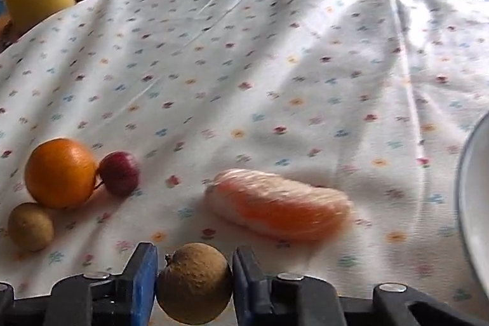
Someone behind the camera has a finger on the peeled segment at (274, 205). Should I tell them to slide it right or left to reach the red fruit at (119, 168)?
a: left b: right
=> a
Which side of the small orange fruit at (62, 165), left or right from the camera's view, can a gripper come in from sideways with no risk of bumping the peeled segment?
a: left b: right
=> a
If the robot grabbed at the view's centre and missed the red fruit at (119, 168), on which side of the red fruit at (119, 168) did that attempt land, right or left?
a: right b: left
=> a
